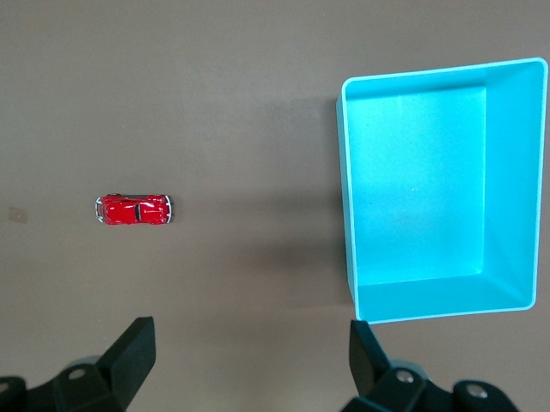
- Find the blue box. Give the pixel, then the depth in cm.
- 421,305, 46.6 cm
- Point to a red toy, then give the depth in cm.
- 134,210, 48.4 cm
